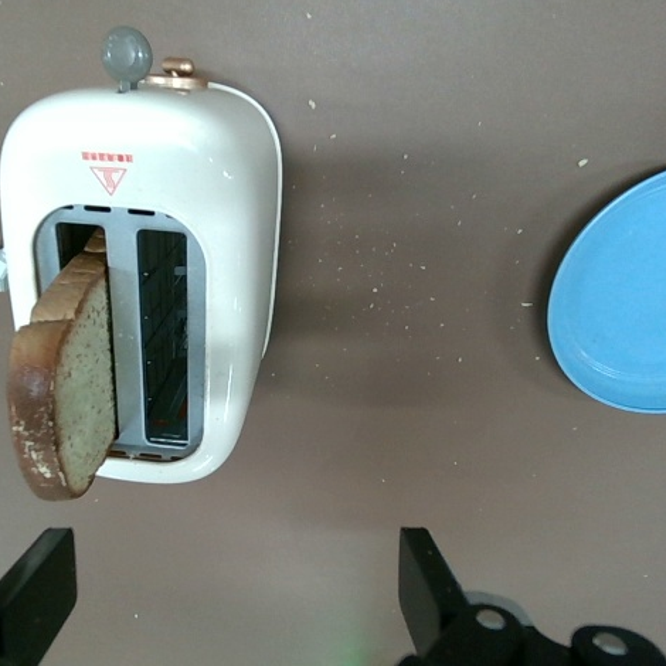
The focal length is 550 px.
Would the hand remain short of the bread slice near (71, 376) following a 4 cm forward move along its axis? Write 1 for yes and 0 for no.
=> 1
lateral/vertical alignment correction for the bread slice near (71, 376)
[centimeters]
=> left: 8.0, then up: 3.5
